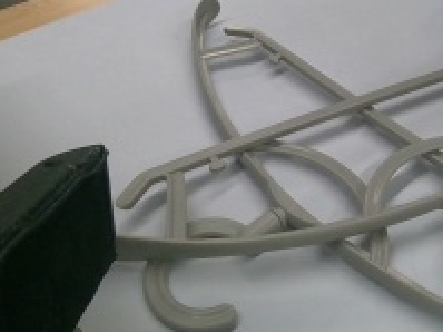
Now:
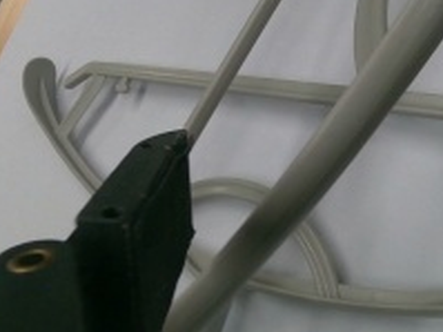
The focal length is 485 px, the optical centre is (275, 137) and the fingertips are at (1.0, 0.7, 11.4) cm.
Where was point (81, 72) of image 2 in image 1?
[247, 30]
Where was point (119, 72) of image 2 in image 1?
[278, 49]
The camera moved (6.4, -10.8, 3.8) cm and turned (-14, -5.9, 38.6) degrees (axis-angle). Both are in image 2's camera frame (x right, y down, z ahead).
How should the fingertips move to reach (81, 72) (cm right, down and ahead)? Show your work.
Same point in image 1: (247, 30)
Lens distortion: small
With the camera's turn undone = (247, 30) rotated by (14, 5.9, -38.6) degrees = (188, -65)
Parallax in y = -65 − 72 = -137 px
Pixels from centre = -65 − 137 = -202 px
Depth = (focal length × move down − pixels from centre × move ahead) / parallax = (485 × (-10.8) − (-202) × 3.8) / (-137) = (-5238 − (-767.6)) / (-137) = -4470.4 / (-137) = 32.6 cm
Right of the camera = (x − centre x) × depth / focal length = (81 − 275) × 32.6 / 485 = -13.0 cm
Down from the camera = (y − centre y) × depth / focal length = (72 − 137) × 32.6 / 485 = -4.4 cm
From the fingertips = (right, down, depth) − fingertips = (-13.0, -4.4, 32.6) − (1.0, 0.7, 11.4) = (-14.0, -5.1, 21.2) cm
Between the fingers? no
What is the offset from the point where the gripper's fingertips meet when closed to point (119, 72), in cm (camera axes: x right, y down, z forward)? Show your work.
Same point in image 1: (278, 49)
Lens distortion: small
With the camera's turn undone = (278, 49) rotated by (14, 5.9, -38.6) degrees = (226, -70)
Parallax in y = -70 − 72 = -142 px
Pixels from centre = -70 − 137 = -207 px
Depth = (focal length × move down − pixels from centre × move ahead) / parallax = (485 × (-10.8) − (-207) × 3.8) / (-142) = (-5238 − (-786.6)) / (-142) = -4451.4 / (-142) = 31.3 cm
Right of the camera = (x − centre x) × depth / focal length = (119 − 275) × 31.3 / 485 = -10.1 cm
Down from the camera = (y − centre y) × depth / focal length = (72 − 137) × 31.3 / 485 = -4.2 cm
From the fingertips = (right, down, depth) − fingertips = (-10.1, -4.2, 31.3) − (1.0, 0.7, 11.4) = (-11.1, -4.9, 19.9) cm
Between the fingers? no
